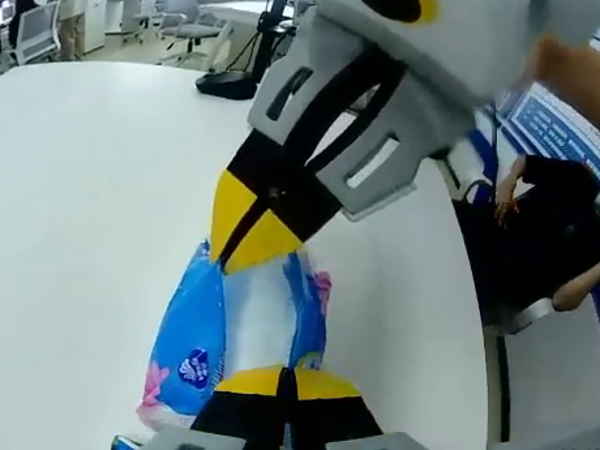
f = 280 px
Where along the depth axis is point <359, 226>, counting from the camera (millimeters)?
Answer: about 280 millimeters
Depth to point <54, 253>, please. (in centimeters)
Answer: about 15.8 centimeters
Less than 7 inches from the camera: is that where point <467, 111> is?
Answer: yes
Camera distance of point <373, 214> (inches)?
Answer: about 11.8 inches
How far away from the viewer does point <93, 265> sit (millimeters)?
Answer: about 167 millimeters
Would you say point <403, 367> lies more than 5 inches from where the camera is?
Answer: yes
